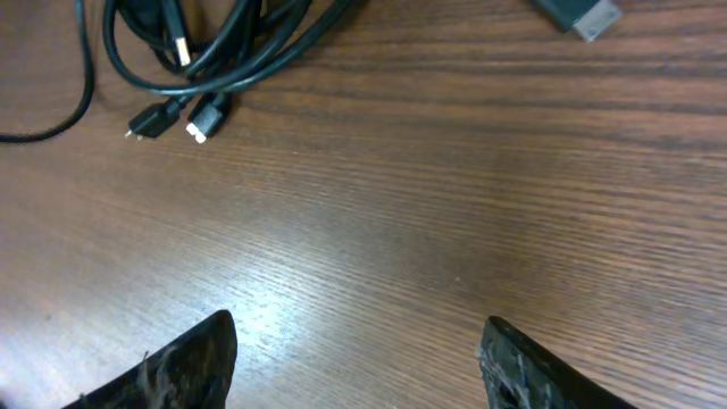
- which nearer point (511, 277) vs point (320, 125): point (511, 277)
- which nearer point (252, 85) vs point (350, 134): point (350, 134)
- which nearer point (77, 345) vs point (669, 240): point (669, 240)
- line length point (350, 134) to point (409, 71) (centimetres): 3.5
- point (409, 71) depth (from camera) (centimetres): 14.3
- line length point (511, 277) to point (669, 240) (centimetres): 4.4
